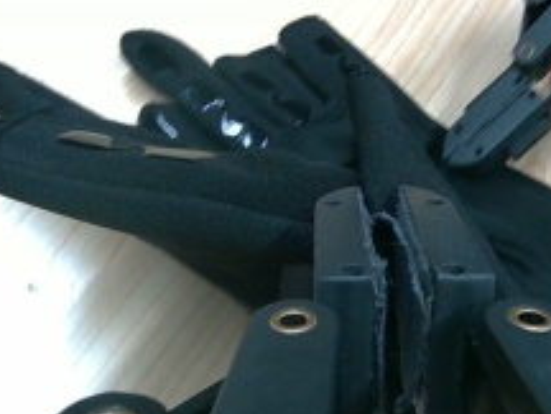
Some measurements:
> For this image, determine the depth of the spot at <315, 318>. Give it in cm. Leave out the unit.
7.5
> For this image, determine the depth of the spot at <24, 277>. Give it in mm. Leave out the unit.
177
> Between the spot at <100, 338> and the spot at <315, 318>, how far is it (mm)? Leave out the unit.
113
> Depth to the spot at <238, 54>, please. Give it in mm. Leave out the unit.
228
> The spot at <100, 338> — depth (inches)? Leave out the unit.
6.7
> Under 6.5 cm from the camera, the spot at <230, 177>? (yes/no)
No.
